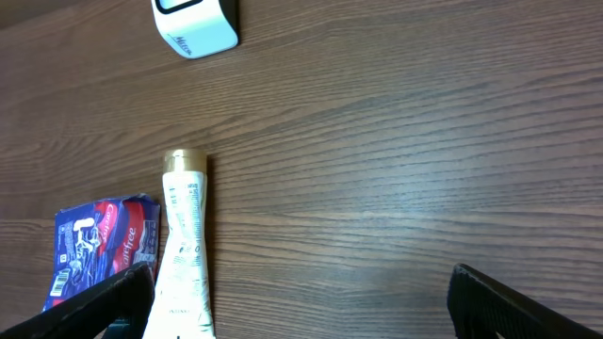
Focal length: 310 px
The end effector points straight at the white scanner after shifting 12.2 cm left and 7.8 cm up.
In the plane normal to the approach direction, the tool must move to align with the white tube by 12.1 cm left and 19.1 cm down.
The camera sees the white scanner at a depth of 35.3 cm.
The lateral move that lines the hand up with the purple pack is 21.1 cm left.
